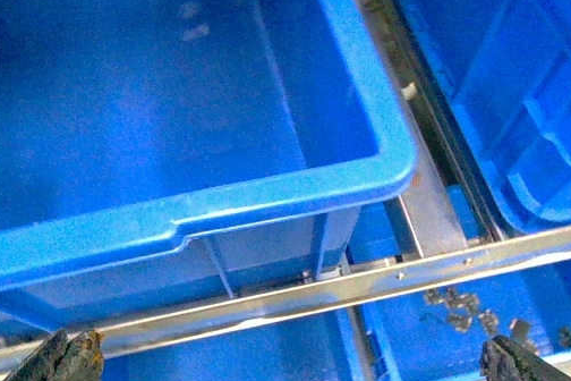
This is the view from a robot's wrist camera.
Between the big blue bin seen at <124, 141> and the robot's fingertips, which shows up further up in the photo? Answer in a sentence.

In the photo, the big blue bin seen at <124, 141> appears further up.

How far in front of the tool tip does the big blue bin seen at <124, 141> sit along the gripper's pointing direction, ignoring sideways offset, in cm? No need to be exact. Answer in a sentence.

The big blue bin seen at <124, 141> lies ahead of the gripper tips, along the gripper axis, by 36 centimeters.

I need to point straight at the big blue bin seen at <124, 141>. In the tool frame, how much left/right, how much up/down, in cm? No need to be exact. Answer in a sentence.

Aligning the claw with the big blue bin seen at <124, 141> in the gripper frame takes 14 centimeters to the left and 6 centimeters down.

